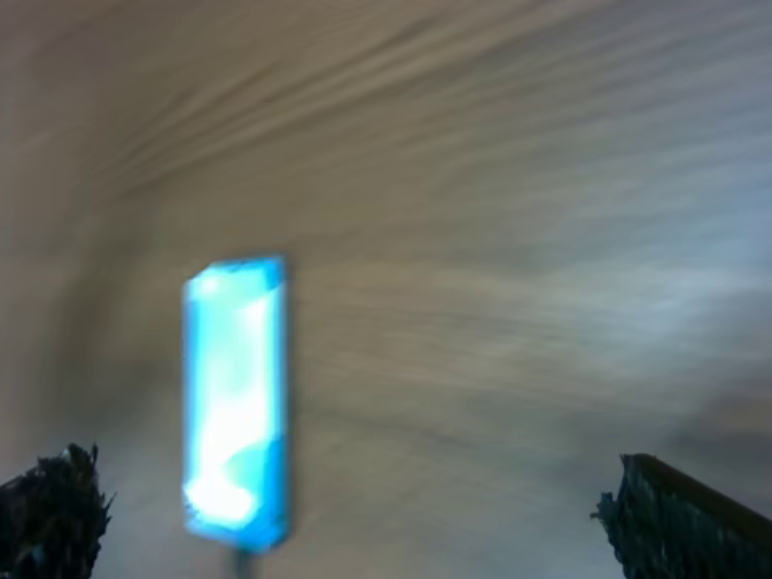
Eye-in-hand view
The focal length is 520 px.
the phone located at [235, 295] left or right of hand ... left
TCP to the phone along tool axis ... 8.1 inches
